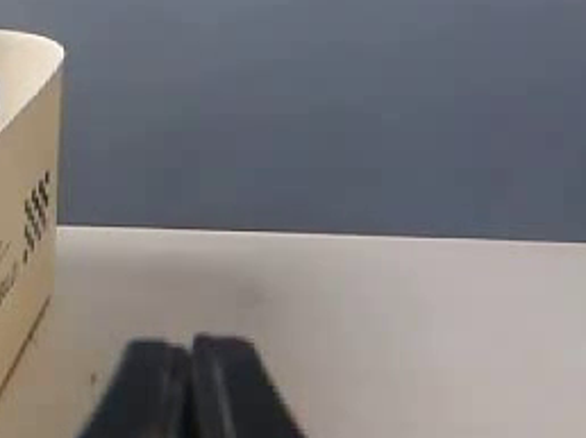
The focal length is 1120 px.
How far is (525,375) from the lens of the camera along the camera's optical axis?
22.70 inches

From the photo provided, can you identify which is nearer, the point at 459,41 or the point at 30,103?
the point at 30,103

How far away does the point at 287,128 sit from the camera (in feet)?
3.145

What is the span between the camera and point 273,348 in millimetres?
587

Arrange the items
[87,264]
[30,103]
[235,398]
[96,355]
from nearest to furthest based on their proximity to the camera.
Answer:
1. [235,398]
2. [30,103]
3. [96,355]
4. [87,264]

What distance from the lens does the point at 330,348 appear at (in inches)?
23.22

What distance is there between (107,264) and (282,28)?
0.332 meters

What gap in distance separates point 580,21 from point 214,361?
2.869ft

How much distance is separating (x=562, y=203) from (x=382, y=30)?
225 mm

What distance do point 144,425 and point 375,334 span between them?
0.515 metres

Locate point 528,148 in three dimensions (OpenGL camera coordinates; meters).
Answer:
(0.200, 0.061, -0.978)

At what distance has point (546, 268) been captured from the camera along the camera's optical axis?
688 millimetres

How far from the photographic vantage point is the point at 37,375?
551 millimetres

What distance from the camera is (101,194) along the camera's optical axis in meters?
0.983

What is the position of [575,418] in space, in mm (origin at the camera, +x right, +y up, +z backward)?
(130, -91, -545)

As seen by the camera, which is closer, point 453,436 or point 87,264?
point 453,436

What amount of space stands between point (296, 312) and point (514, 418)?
0.446 feet

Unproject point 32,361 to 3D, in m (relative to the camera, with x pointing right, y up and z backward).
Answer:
(-0.130, -0.072, -0.561)

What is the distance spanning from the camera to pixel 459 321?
0.624 meters

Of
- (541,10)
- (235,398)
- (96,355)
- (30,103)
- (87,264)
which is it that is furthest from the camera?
(541,10)

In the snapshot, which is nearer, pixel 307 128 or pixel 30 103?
pixel 30 103

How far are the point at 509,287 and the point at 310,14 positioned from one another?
34.5cm

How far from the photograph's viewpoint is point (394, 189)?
0.988 metres
